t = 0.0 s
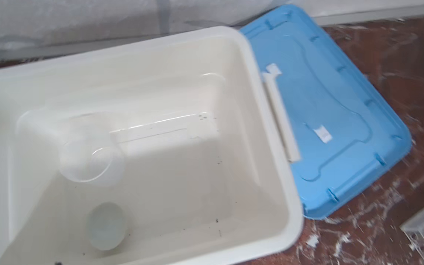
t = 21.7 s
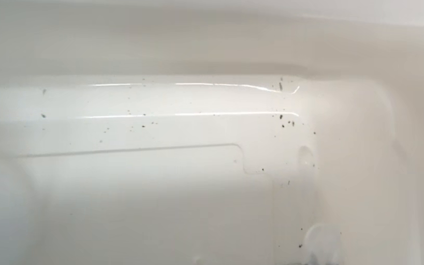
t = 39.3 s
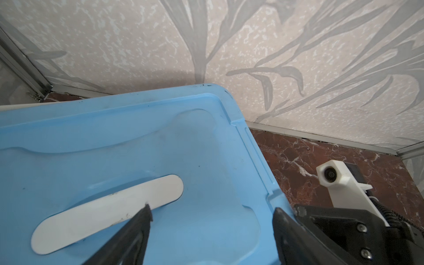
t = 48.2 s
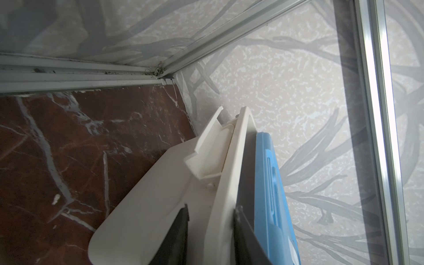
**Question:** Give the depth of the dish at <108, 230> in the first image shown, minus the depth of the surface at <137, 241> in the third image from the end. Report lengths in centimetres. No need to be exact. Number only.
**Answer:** 10

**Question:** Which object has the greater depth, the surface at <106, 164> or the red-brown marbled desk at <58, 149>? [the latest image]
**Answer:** surface at <106, 164>

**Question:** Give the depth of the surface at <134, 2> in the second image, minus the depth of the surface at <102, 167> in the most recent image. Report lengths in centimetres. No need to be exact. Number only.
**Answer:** -11

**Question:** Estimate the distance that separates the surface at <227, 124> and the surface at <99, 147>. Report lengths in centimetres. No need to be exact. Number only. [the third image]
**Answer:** 17

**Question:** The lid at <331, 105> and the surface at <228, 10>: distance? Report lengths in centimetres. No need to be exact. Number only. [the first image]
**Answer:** 26

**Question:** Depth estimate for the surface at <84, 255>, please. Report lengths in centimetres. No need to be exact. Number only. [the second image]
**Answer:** 25

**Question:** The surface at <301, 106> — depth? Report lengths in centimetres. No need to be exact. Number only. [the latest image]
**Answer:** 35

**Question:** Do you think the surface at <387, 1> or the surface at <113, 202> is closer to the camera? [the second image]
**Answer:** surface at <387, 1>

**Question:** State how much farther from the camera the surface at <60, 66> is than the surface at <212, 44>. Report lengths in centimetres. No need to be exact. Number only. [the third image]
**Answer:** 5

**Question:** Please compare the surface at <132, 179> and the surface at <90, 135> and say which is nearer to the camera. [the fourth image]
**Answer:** surface at <90, 135>

